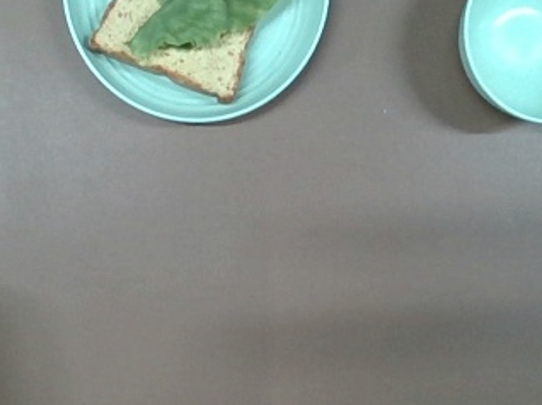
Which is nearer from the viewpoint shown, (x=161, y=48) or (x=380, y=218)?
(x=161, y=48)

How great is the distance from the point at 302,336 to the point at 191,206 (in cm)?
14.1

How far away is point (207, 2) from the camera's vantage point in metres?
0.48

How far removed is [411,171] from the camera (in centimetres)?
54.8

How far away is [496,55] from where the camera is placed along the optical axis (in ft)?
1.76

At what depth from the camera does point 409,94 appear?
545 millimetres

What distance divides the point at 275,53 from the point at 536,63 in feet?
0.67

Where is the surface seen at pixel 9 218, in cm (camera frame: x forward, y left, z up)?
(51.9, 21.1, -1.3)

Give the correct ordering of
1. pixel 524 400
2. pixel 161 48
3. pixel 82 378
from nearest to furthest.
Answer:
pixel 161 48
pixel 82 378
pixel 524 400

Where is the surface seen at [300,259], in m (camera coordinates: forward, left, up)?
(0.542, -0.024, -0.047)

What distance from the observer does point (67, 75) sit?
519mm

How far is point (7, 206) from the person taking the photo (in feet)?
1.70

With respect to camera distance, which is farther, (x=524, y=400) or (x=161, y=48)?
(x=524, y=400)

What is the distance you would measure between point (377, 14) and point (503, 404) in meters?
0.34

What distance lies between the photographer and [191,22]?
1.593 feet

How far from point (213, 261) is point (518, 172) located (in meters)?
0.26

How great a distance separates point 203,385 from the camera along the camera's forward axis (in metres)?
0.54

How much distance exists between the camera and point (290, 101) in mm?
536

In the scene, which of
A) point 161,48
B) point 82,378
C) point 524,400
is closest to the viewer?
point 161,48

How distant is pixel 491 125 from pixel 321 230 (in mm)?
160

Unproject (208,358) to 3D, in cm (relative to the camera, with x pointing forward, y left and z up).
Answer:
(53.8, 5.2, -13.0)

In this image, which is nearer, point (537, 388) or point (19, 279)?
point (19, 279)

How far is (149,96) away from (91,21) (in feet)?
0.23
